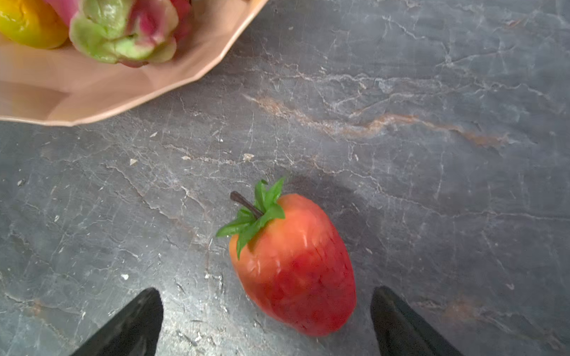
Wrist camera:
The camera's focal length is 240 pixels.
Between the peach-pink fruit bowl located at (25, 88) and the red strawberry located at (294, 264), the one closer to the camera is the red strawberry.
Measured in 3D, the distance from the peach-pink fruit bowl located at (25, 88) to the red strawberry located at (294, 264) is 198 millimeters.
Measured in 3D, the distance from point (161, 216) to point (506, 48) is 266 millimeters.
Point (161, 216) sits 162 millimeters from the camera.
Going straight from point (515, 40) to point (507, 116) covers 57 millimeters.
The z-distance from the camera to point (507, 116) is 166 millimeters.
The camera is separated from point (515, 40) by 177 millimeters.
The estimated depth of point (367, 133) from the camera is 168 millimeters.
